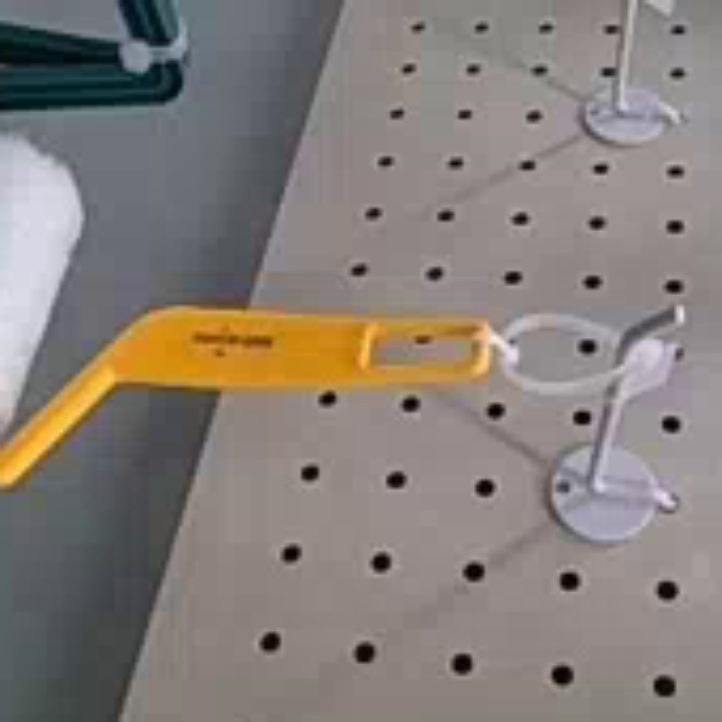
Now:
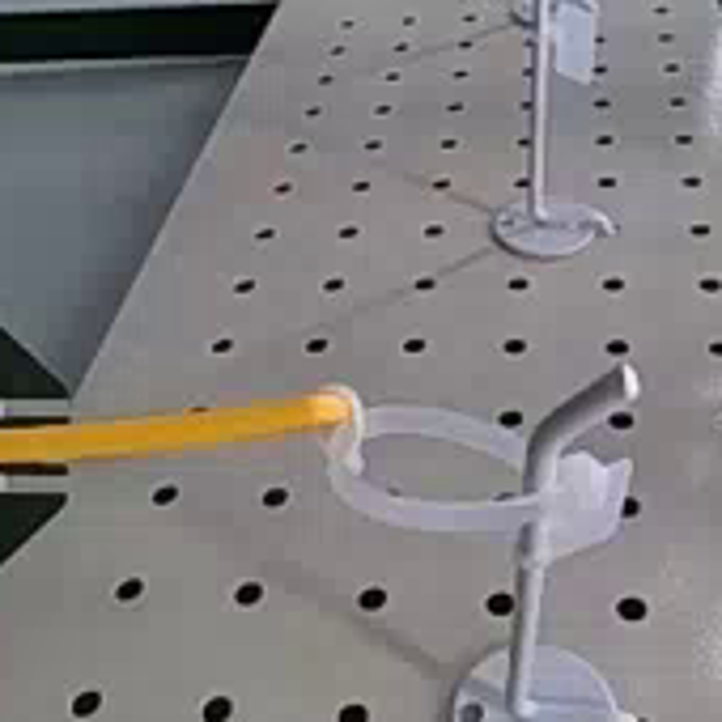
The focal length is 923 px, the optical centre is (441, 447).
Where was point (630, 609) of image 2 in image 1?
[670, 424]
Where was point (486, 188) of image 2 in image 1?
[577, 76]
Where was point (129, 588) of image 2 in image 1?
[327, 398]
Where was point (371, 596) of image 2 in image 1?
[494, 409]
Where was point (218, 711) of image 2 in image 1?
[397, 480]
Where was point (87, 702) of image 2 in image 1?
[310, 472]
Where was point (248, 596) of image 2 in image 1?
[410, 406]
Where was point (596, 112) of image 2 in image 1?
[674, 1]
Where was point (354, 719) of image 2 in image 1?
[486, 488]
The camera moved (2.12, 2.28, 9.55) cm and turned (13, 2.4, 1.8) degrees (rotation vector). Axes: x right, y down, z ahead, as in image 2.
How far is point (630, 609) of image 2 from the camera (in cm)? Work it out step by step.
In image 1: (670, 424)
Lens distortion: small
Corrected for the turn = (670, 424) rotated by (-13, -2.4, -1.8) degrees = (636, 628)
Disparity in y = 628 - 609 = 19 px
Pixels from centre = 628 - 447 = 181 px
Depth = (focal length × move down - pixels from centre × move ahead) / disparity = (923 × 2.28 - 181 × 9.55) / 19 = (2104.44 - 1728.55) / 19 = 375.89 / 19 = 19.8 cm
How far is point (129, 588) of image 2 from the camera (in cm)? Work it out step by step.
In image 1: (327, 398)
Lens distortion: small
Corrected for the turn = (327, 398) rotated by (-13, -2.4, -1.8) degrees = (287, 614)
Disparity in x = 287 - 129 = 158 px
Pixels from centre = 287 - 441 = -154 px
Depth = (focal length × move right - pixels from centre × move ahead) / disparity = (923 × 2.12 - (-154) × 9.55) / 158 = (1956.76 - (-1470.7)) / 158 = 3427.46 / 158 = 21.7 cm
